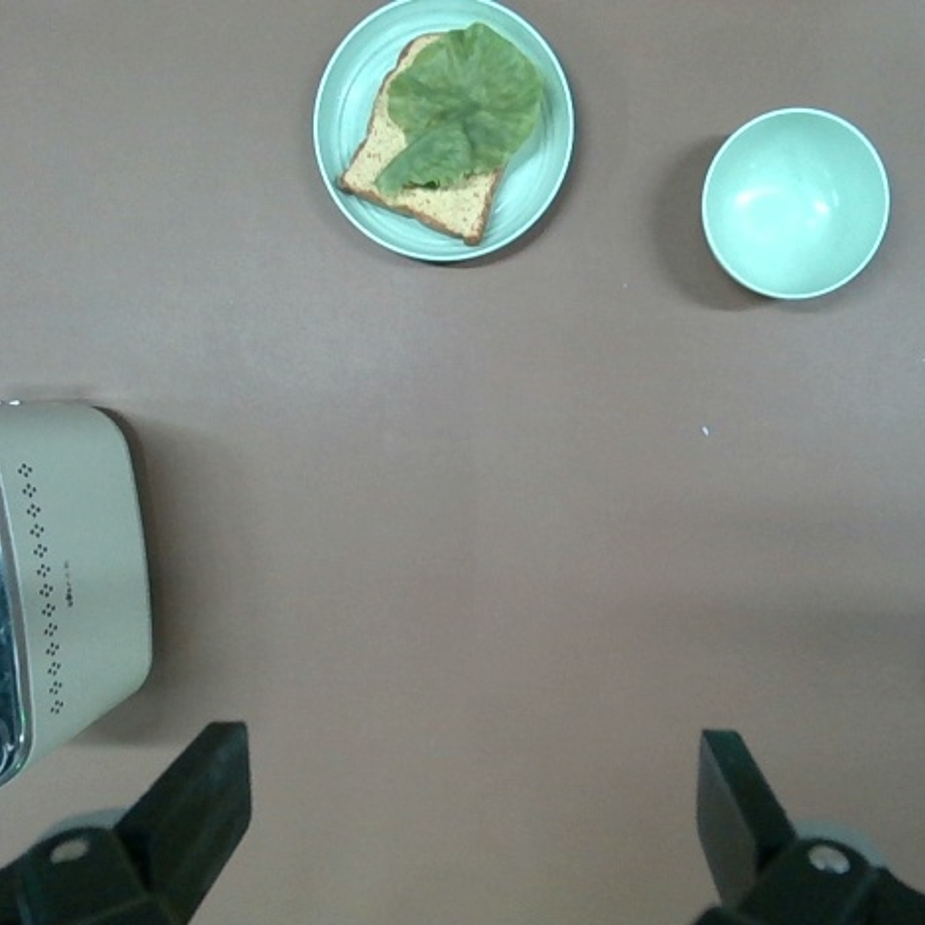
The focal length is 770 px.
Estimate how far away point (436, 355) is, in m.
0.621
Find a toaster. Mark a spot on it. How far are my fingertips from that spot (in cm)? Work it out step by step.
Where the fingertips would meet: at (474, 770), depth ≈ 16.4 cm
Toaster: at (18, 636), depth ≈ 47.5 cm
Forward = object depth - fingertip depth = 47.5 - 16.4 = 31.1 cm
Right of the fingertips ≈ -30.6 cm
Down from the fingertips ≈ 3.5 cm
Straight-line distance = √(forward² + right² + down²) = √(31.1² + (-30.6)² + 3.5²) = 43.8 cm
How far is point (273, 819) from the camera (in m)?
0.664
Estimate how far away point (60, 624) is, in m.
0.513
